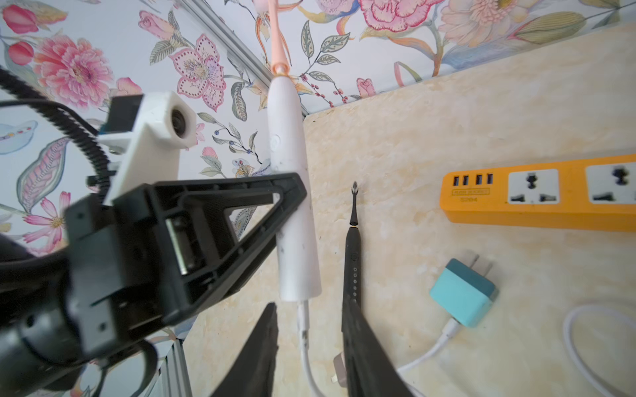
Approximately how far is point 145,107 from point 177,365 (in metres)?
0.63

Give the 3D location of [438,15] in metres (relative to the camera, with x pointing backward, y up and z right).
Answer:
(-0.344, 0.254, 0.198)

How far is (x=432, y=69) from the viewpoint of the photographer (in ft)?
1.38

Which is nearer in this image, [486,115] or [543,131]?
[543,131]

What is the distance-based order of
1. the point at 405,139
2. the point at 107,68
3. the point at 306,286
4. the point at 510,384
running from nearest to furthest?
the point at 306,286 < the point at 510,384 < the point at 405,139 < the point at 107,68

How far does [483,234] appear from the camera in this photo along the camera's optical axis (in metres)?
0.24

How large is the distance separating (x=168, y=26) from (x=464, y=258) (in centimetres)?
75.5

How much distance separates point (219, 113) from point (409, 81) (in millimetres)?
501

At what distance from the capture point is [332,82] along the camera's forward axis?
577 mm

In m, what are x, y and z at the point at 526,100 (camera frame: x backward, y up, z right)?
(-0.274, 0.104, 0.268)

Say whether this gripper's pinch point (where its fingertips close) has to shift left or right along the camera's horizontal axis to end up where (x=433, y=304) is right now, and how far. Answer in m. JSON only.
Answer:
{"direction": "right", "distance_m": 0.132}

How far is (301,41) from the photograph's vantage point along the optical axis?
0.51m

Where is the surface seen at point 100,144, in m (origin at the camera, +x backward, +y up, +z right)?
(-0.141, 0.027, -0.133)

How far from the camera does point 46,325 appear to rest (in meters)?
0.10

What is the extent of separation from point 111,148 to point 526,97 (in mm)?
425

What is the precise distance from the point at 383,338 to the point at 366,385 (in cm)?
22.9

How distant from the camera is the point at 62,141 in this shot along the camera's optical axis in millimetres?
465

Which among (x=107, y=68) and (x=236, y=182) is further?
(x=107, y=68)

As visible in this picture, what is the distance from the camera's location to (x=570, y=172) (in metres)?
0.19

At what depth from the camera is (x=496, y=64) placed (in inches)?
12.91

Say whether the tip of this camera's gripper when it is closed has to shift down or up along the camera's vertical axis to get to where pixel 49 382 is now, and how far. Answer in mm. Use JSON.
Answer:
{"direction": "down", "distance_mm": 31}

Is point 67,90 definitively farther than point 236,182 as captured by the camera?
Yes

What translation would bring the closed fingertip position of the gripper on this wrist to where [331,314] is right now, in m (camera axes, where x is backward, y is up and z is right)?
(-0.224, -0.115, 0.029)

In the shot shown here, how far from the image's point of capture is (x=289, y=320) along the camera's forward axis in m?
0.37

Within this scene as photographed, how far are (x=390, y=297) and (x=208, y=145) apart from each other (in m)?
0.58

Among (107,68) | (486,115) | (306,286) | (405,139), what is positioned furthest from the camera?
(107,68)

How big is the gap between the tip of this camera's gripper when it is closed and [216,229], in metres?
0.07
